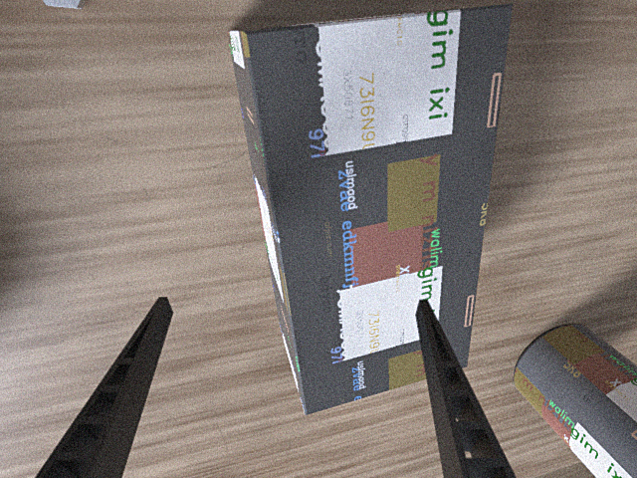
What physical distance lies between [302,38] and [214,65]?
0.225 ft

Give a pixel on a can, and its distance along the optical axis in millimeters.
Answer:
(618, 411), 245 millimeters

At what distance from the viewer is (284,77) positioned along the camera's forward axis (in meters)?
0.114

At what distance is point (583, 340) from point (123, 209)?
0.315m

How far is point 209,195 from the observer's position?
0.189m

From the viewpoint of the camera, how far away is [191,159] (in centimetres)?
17.9

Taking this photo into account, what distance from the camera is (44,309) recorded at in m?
0.192

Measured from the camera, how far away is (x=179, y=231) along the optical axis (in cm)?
19.3

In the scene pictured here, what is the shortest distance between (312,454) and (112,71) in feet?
0.918

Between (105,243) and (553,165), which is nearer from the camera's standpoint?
(105,243)

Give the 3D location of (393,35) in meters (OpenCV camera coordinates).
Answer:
(0.022, -0.060, 0.116)

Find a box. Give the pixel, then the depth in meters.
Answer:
(372, 184), 0.137 meters

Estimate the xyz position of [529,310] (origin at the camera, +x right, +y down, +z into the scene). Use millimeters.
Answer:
(154, 52, 291)

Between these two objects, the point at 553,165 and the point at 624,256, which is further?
the point at 624,256

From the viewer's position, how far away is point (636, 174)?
258 mm

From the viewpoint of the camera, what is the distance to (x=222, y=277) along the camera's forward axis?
0.211 metres

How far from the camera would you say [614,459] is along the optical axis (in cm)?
23.8

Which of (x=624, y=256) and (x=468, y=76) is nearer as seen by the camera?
(x=468, y=76)

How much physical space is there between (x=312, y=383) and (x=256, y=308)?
66mm
